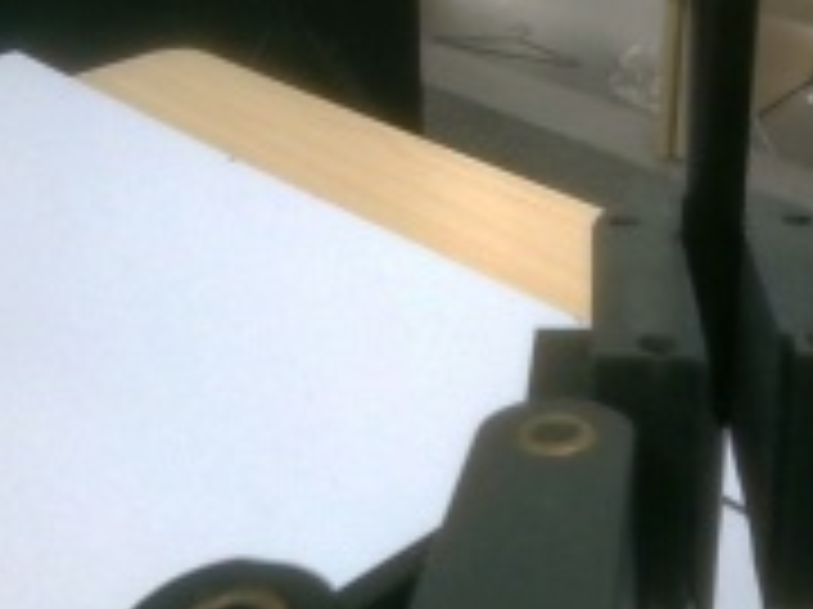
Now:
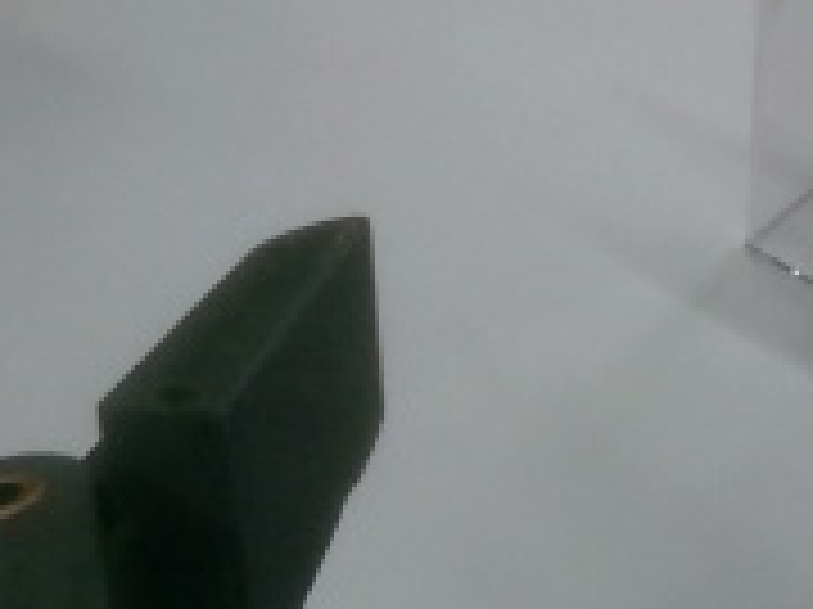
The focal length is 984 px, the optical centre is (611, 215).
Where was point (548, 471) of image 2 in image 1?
out of view
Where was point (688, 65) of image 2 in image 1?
hidden
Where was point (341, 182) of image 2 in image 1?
out of view
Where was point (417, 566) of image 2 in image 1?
out of view
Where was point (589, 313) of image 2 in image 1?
out of view
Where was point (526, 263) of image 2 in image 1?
out of view
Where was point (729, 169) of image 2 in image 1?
out of view
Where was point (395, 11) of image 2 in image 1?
[1, 467]
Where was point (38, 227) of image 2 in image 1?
out of view
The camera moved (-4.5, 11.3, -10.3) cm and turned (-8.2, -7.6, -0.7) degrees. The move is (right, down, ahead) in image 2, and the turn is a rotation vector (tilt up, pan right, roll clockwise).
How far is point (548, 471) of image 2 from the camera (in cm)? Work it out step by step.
Match in image 1: out of view, so can't triangulate
Depth ≈ 22.6 cm
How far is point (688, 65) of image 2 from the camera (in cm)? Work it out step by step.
Match in image 1: hidden, so can't triangulate
Depth ≈ 36.6 cm
